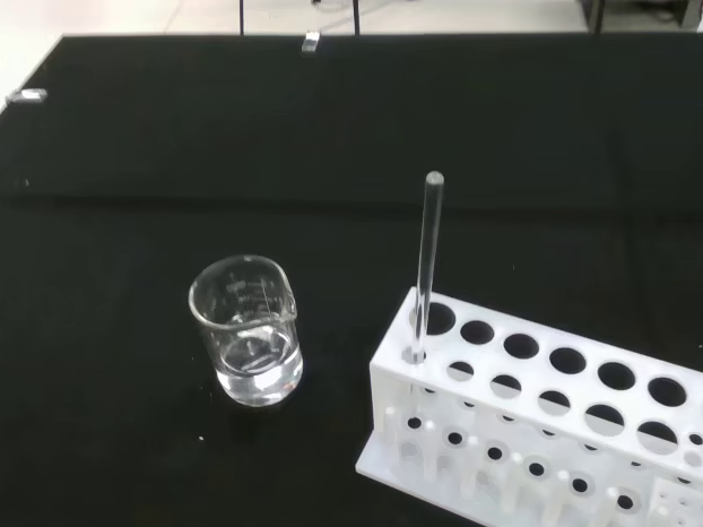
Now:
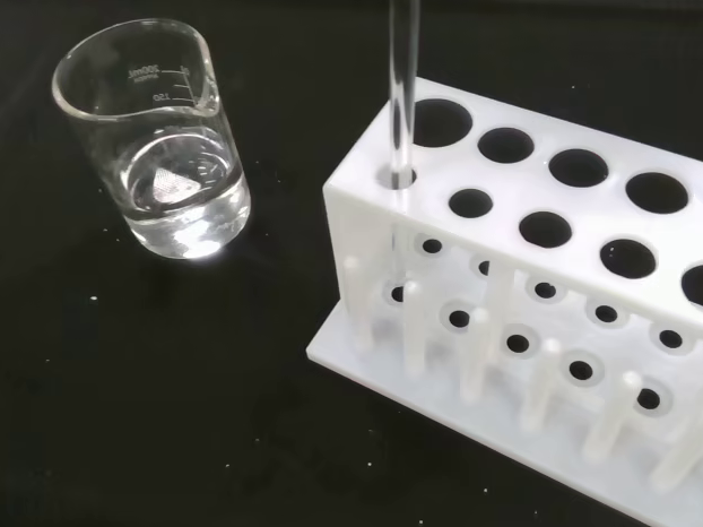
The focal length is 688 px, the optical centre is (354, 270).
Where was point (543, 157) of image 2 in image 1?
[500, 340]
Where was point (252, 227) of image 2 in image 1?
[306, 380]
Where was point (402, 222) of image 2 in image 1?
[419, 383]
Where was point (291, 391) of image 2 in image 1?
[347, 496]
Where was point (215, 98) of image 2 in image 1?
[292, 306]
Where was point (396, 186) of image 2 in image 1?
[415, 362]
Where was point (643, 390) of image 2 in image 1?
[575, 480]
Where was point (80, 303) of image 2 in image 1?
[192, 442]
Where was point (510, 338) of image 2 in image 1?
[490, 450]
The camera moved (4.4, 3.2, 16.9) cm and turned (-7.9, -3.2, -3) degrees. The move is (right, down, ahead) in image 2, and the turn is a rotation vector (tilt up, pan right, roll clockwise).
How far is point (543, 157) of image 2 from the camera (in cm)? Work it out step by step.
Same point in image 1: (500, 340)
Lens distortion: small
With the camera's turn undone = (500, 340) rotated by (7.9, 3.2, 3) degrees = (538, 254)
Disparity in y = 254 − 157 = 97 px
Pixels from centre = 254 − 270 = -16 px
Depth = (focal length × move down − pixels from centre × move ahead) / disparity = (688 × 3.2 − (-16) × 16.9) / 97 = (2201.6 − (-270.4)) / 97 = 2472 / 97 = 25.5 cm
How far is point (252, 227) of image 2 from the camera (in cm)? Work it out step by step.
Same point in image 1: (306, 380)
Lens distortion: small
With the camera's turn undone = (306, 380) rotated by (7.9, 3.2, 3) degrees = (342, 282)
Disparity in x = 342 − 252 = 90 px
Pixels from centre = 342 − 354 = -12 px
Depth = (focal length × move right − pixels from centre × move ahead) / disparity = (688 × 4.4 − (-12) × 16.9) / 90 = (3027.2 − (-202.8)) / 90 = 3230 / 90 = 35.9 cm
